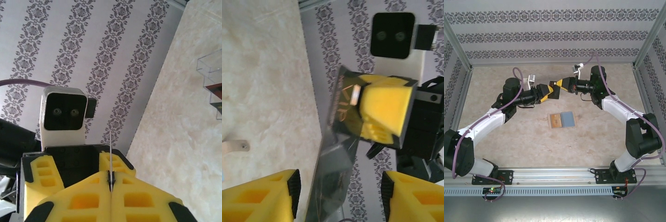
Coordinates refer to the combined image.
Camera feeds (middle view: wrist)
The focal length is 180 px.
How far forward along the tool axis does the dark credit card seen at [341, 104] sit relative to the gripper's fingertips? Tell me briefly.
24 millimetres or so.

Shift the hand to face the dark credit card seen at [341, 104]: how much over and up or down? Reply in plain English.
0 millimetres to the right and 31 millimetres up in the gripper frame.

